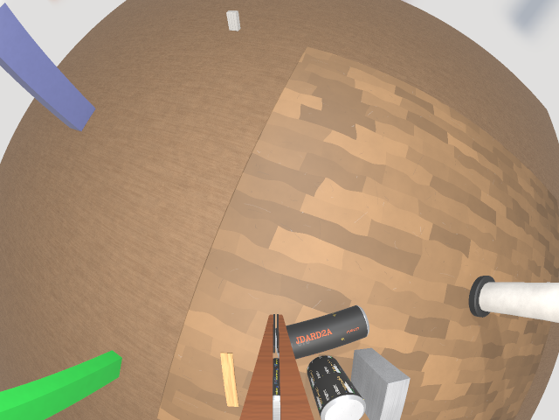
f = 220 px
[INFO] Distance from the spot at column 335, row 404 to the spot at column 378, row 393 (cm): 6.9
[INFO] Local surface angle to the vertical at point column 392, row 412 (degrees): 90
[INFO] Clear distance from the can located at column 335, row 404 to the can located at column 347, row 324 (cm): 1.9
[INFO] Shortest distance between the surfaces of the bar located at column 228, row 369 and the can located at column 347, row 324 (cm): 7.4
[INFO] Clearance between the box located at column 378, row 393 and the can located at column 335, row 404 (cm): 2.5
